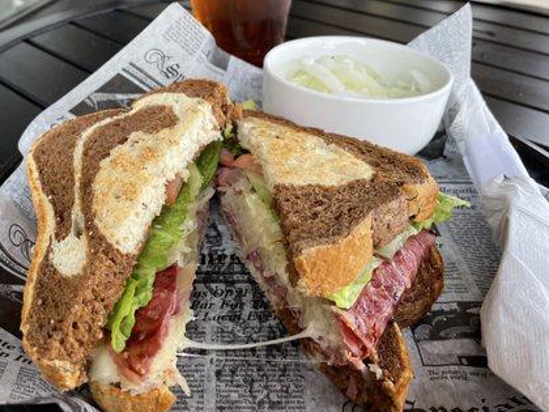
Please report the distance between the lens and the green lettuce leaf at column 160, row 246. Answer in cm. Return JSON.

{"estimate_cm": 43.9}

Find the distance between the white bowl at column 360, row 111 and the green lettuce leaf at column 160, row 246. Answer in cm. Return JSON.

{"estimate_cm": 13.3}

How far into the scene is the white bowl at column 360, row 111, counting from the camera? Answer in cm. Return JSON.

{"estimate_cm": 49.4}

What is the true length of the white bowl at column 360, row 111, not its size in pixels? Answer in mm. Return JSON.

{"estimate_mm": 99}

